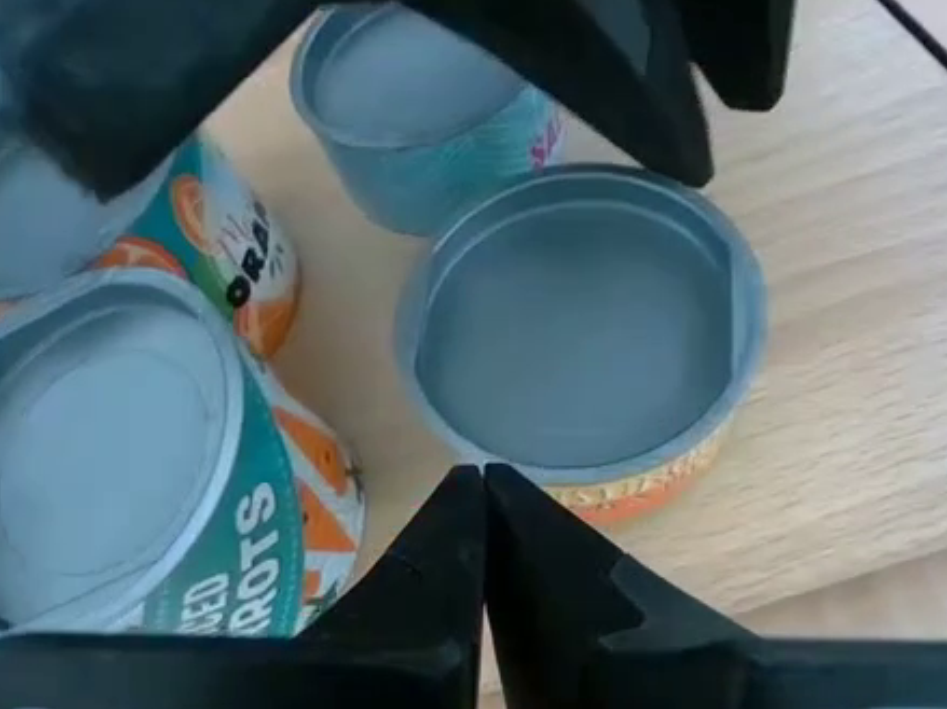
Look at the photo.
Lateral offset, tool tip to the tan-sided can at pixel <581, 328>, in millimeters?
20 millimeters right

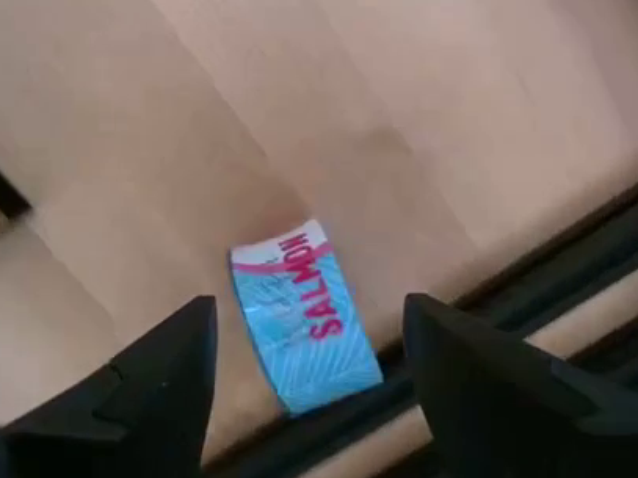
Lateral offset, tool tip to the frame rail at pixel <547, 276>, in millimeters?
102 millimeters right

